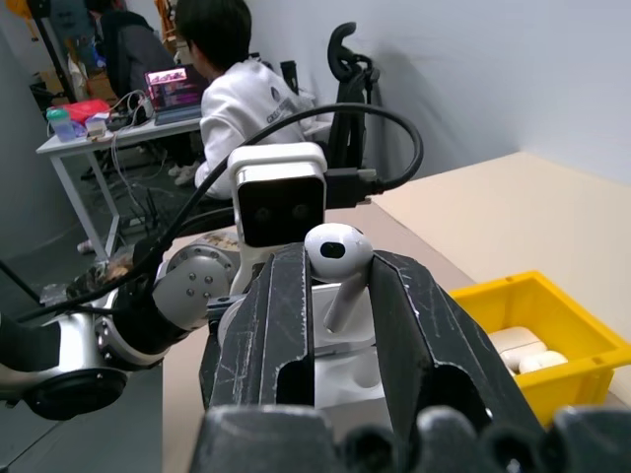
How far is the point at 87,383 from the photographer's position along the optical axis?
28.9 cm

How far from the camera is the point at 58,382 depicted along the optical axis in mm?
281

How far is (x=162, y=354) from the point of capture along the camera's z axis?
321mm

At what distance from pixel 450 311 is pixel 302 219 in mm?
114

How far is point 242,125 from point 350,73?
1.523 feet

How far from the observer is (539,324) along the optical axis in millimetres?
370

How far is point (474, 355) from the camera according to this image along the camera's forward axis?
0.206 ft

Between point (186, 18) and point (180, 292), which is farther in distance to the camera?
point (186, 18)

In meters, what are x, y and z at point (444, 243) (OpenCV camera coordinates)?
(0.198, 0.010, 0.577)

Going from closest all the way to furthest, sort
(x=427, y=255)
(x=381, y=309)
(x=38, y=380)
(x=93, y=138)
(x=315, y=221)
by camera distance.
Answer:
(x=381, y=309), (x=315, y=221), (x=38, y=380), (x=427, y=255), (x=93, y=138)

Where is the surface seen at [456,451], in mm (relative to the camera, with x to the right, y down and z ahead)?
(19, 27, 49)

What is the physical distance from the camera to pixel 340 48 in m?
1.272

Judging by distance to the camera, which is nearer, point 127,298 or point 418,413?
point 418,413

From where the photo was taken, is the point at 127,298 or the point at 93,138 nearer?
the point at 127,298

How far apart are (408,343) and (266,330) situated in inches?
0.96

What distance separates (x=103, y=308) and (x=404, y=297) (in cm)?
29.3

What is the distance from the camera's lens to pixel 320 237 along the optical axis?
97mm

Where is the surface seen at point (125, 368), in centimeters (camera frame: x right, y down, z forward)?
(-14.8, 10.5, 31.0)

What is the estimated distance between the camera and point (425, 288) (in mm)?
74

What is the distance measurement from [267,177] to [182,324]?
0.588 ft

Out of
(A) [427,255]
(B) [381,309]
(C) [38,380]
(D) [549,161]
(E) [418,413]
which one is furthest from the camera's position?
(D) [549,161]

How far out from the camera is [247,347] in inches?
2.41
